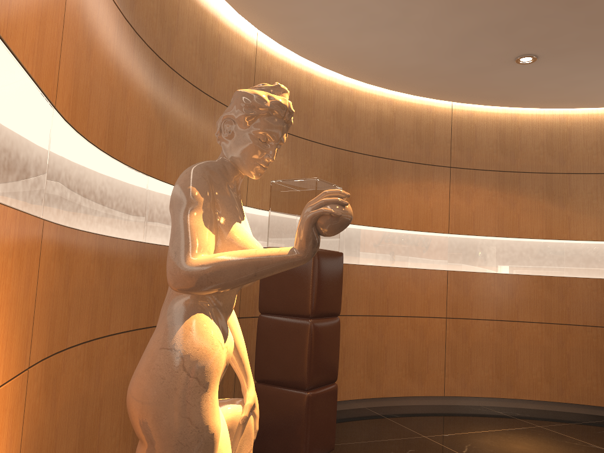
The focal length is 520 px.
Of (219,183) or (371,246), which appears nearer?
(219,183)

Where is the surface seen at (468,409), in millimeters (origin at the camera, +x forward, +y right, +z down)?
(5523, 1760, 1928)

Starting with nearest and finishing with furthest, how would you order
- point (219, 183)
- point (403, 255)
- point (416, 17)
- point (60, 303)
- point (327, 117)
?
point (219, 183)
point (60, 303)
point (416, 17)
point (327, 117)
point (403, 255)

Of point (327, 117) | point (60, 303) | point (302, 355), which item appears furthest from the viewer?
point (327, 117)

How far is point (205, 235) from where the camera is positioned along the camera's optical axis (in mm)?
1243

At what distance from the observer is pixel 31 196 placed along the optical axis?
5.53 ft

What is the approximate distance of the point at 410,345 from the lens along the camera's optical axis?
5540mm

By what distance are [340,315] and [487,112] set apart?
114 inches

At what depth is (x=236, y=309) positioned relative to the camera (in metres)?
4.23

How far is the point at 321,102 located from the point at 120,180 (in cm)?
279

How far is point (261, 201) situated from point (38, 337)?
2.76 meters

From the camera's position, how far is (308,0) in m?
3.83

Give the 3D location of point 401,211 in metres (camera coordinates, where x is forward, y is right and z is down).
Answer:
(5.62, 1.07, -0.16)

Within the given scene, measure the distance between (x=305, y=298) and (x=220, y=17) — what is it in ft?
7.37

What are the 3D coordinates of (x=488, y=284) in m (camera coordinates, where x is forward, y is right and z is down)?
(5.78, 2.05, 0.64)

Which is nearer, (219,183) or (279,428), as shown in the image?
(219,183)

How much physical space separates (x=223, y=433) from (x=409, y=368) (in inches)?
175

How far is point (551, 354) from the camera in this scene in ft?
18.6

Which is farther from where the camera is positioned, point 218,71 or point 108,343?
point 218,71

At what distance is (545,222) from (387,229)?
1.83 meters

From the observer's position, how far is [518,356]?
5701mm

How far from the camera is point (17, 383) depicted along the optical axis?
167 cm

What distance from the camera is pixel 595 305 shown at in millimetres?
5628
